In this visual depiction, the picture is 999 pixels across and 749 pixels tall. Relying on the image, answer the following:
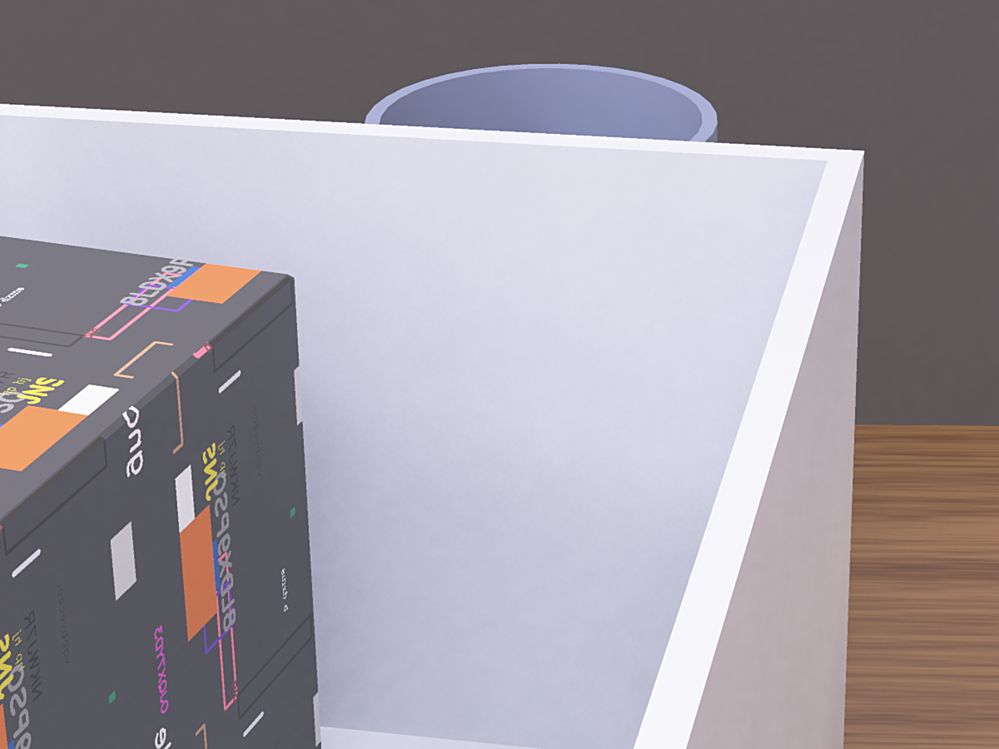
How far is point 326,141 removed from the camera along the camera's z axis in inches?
18.26

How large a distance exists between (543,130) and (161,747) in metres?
0.221

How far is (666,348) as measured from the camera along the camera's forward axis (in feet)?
1.528

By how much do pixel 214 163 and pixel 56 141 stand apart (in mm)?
28

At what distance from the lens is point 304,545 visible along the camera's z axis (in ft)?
1.493

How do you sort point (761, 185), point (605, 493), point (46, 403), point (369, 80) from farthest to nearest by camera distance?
point (369, 80) > point (605, 493) > point (761, 185) > point (46, 403)

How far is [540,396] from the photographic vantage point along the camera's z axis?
47.5cm

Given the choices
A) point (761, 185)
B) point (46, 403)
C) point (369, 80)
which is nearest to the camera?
point (46, 403)

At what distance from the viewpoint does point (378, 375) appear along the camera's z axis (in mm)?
480

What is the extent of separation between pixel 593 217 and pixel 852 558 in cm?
14.4

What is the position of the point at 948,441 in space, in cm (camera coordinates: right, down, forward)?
(10.1, 1.5, 62.3)

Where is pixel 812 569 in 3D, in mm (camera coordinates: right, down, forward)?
(47, 29, 412)

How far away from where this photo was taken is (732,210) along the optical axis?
0.453 m

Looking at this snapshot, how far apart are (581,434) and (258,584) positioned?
0.222 feet

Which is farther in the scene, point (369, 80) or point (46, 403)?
point (369, 80)

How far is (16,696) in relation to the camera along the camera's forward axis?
0.371 m

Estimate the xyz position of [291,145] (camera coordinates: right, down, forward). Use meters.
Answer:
(-0.035, -0.039, 0.465)

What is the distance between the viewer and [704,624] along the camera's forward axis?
1.020 ft

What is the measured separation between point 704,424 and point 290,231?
0.078 metres

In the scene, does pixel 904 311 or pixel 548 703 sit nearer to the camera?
pixel 548 703

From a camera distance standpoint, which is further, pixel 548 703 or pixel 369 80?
pixel 369 80

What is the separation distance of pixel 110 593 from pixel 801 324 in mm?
105

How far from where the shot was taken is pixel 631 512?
18.91 inches
